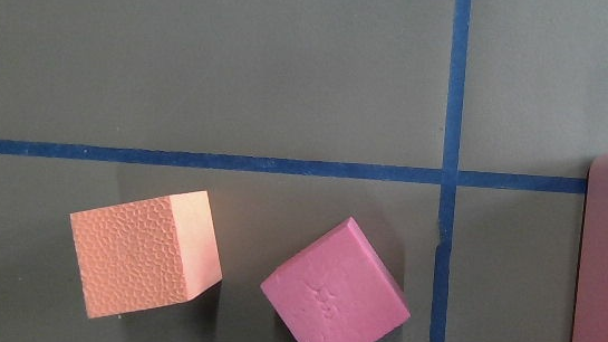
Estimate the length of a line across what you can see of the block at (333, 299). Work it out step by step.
True size ≈ 6.3 cm
Endpoints: (289, 329), (383, 266)
Size in pixels = √((383 - 289)² + (329 - 266)²) = 113 px
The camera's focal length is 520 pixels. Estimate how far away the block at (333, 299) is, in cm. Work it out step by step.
Distance = focal length · true size / size in pixels = 520 · 6.3 / 113 = 29.0 cm
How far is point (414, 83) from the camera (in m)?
0.338
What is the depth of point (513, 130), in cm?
33.4
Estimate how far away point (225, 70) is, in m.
0.345
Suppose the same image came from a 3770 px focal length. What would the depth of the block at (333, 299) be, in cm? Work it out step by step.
Distance = focal length · true size / size in pixels = 3770 · 6.3 / 113 = 210.2 cm
